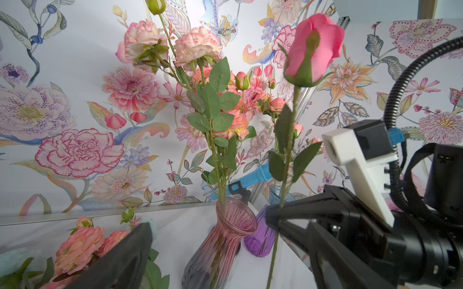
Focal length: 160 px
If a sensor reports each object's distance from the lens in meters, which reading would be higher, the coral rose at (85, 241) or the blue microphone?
The blue microphone
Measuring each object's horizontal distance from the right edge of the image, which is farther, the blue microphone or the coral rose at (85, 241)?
The coral rose
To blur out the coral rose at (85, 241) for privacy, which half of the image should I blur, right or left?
Left
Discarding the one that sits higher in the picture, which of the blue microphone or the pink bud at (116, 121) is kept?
The blue microphone
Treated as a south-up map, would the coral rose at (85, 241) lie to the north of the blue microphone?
Yes
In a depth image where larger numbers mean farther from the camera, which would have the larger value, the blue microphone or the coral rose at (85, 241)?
The blue microphone
